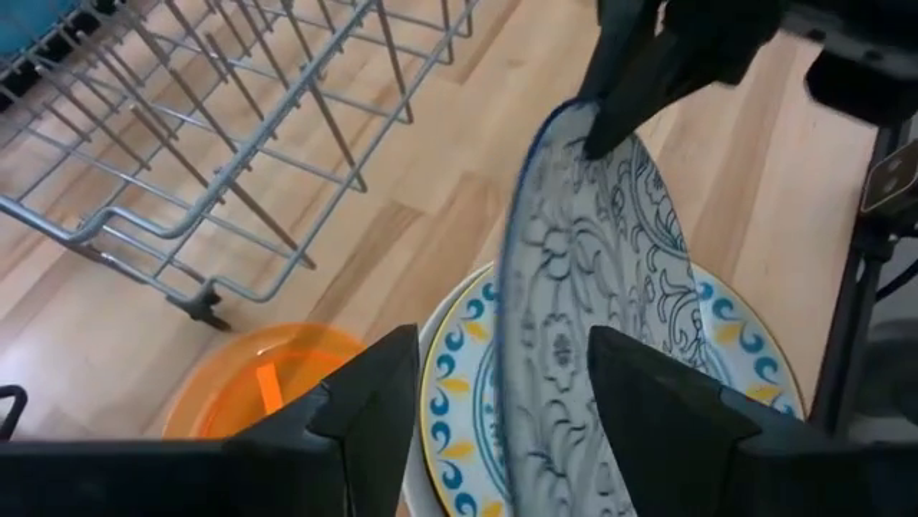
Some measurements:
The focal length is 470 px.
Robot, how far are your fingertips from the patterned plate at [575, 287]?
A. 3.4 cm B. 6.8 cm
Answer:
B
